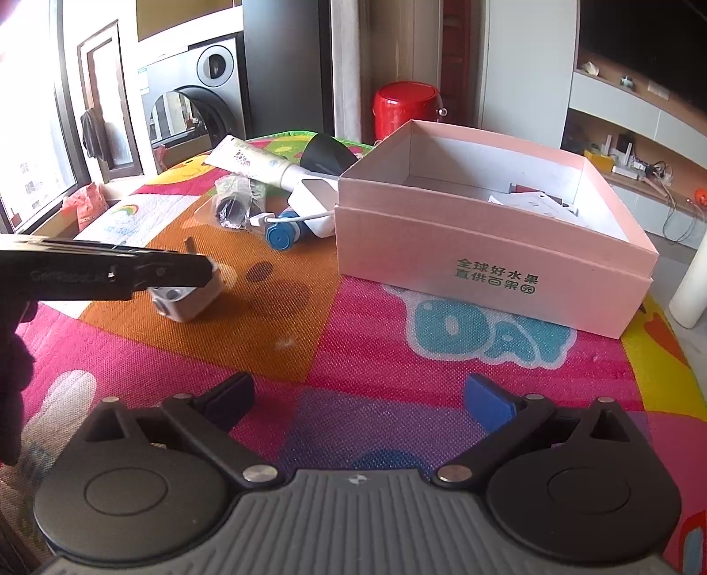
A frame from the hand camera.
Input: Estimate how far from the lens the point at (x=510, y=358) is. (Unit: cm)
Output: It's about 16.8cm away.
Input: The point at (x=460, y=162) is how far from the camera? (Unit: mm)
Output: It's 318mm away.
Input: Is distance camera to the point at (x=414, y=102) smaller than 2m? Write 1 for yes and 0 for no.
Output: 1
